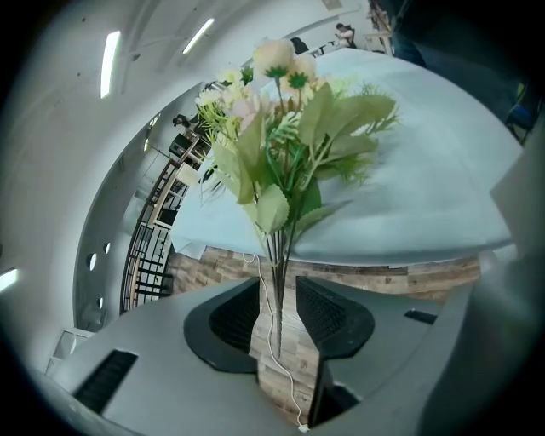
For this image, determine the depth of the surface at (174,164). [m]
2.807

For my depth test, please say which of the surface at (311,149) and the thin stems seen at (278,294) is the farther object.
thin stems seen at (278,294)

The surface at (285,325) vs the surface at (208,276), which is nearer the lens?
surface at (285,325)

